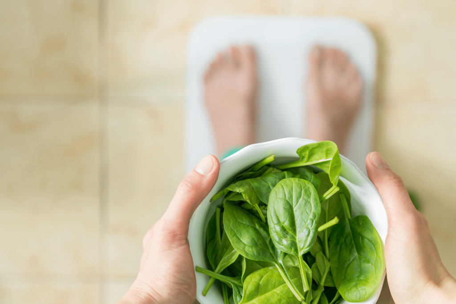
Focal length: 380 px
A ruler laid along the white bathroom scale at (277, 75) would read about 29.5 cm.
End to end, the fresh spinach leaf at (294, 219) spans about 10.2 cm.
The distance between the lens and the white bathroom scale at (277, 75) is 58.6 cm.
